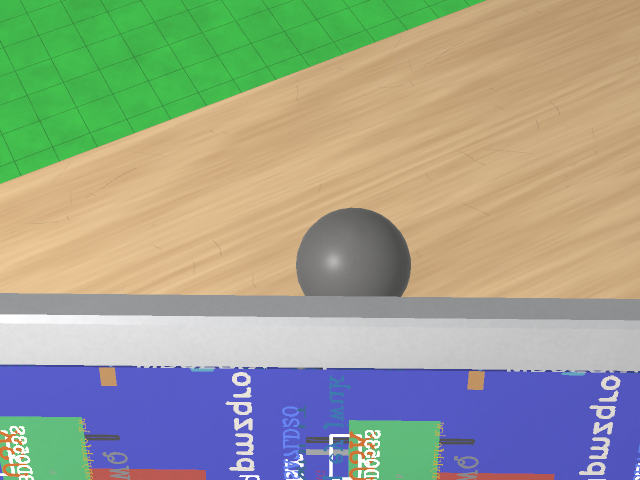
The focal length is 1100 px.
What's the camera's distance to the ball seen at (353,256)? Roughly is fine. Around 36 cm.
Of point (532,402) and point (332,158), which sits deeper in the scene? Point (332,158).
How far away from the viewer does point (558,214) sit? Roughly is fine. Around 42 cm.
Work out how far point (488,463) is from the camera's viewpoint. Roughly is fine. Around 18 cm.
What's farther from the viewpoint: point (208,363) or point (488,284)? Point (488,284).
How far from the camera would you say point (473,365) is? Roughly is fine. Around 17 cm.
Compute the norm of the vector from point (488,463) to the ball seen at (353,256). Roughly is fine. Around 18 cm.
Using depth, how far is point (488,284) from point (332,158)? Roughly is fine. Around 8 cm.
